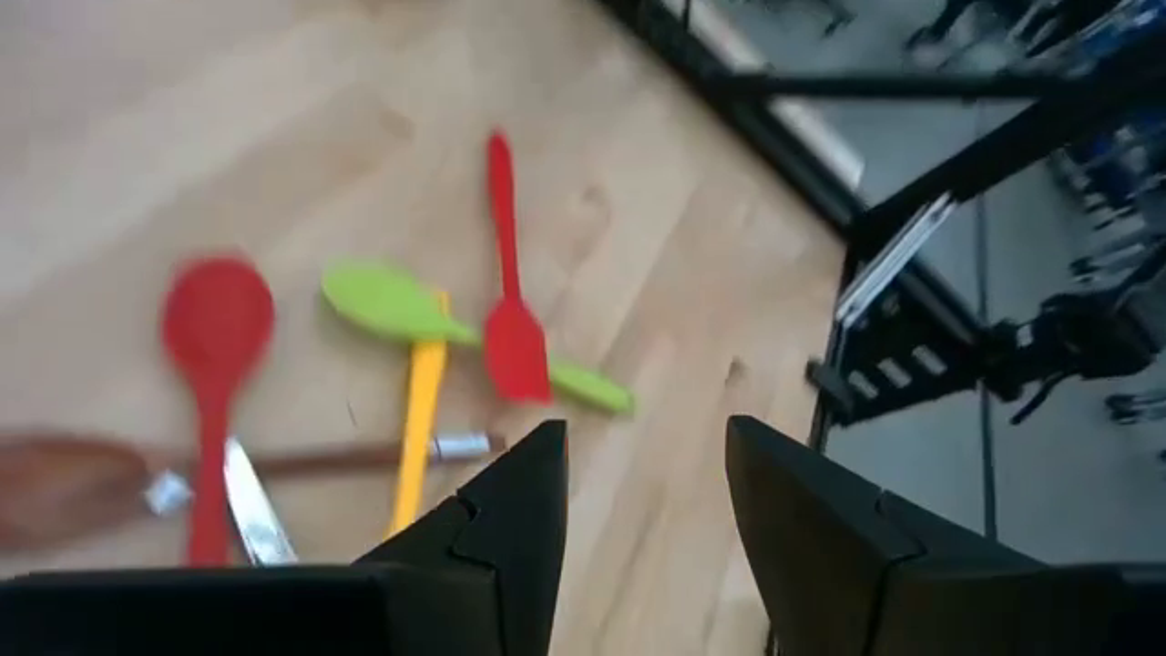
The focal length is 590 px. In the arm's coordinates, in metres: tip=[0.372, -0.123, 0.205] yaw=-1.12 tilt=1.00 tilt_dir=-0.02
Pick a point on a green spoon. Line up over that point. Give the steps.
Green spoon: at (392, 301)
Going straight down, the gripper lands at: (341, 560)
Offset right in the image ~ -0.003 m
Offset up in the image ~ 0.123 m
Image right, in the arm's axes = (cos(yaw), sin(yaw)) = (cos(-1.12), sin(-1.12)) = (0.436, -0.900)
Image up, in the arm's axes = (-sin(yaw), cos(yaw)) = (0.900, 0.436)
Move = offset right * image right + offset up * image up = -0.003 * (0.436, -0.900) + 0.123 * (0.900, 0.436) = (0.109, 0.056) m
Target = tip + move = (0.372, -0.123) + (0.109, 0.056) = (0.481, -0.067) m
Distance to move = sqrt(0.109**2 + 0.056**2) = 0.123 m
Lined up before moving (within 0.02 m)? 0.123 >= 0.02, so no
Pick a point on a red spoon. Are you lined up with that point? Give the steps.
Red spoon: at (215, 317)
Going straight down, the gripper lands at: (341, 560)
Offset right in the image ~ -0.075 m
Offset up in the image ~ 0.092 m
Image right, in the arm's axes = (cos(yaw), sin(yaw)) = (cos(-1.12), sin(-1.12)) = (0.436, -0.900)
Image up, in the arm's axes = (-sin(yaw), cos(yaw)) = (0.900, 0.436)
Move = offset right * image right + offset up * image up = -0.075 * (0.436, -0.900) + 0.092 * (0.900, 0.436) = (0.050, 0.108) m
Target = tip + move = (0.372, -0.123) + (0.050, 0.108) = (0.422, -0.015) m
Distance to move = sqrt(0.050**2 + 0.108**2) = 0.119 m
Lined up (within 0.02 m)? 0.119 >= 0.02, so no
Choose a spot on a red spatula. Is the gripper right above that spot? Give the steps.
Red spatula: at (512, 274)
Going straight down, the gripper lands at: (341, 560)
Offset right in the image ~ 0.062 m
Offset up in the image ~ 0.164 m
Image right, in the arm's axes = (cos(yaw), sin(yaw)) = (cos(-1.12), sin(-1.12)) = (0.436, -0.900)
Image up, in the arm's axes = (-sin(yaw), cos(yaw)) = (0.900, 0.436)
Move = offset right * image right + offset up * image up = 0.062 * (0.436, -0.900) + 0.164 * (0.900, 0.436) = (0.175, 0.016) m
Target = tip + move = (0.372, -0.123) + (0.175, 0.016) = (0.547, -0.107) m
Distance to move = sqrt(0.175**2 + 0.016**2) = 0.176 m
Lined up (within 0.02 m)? 0.176 >= 0.02, so no
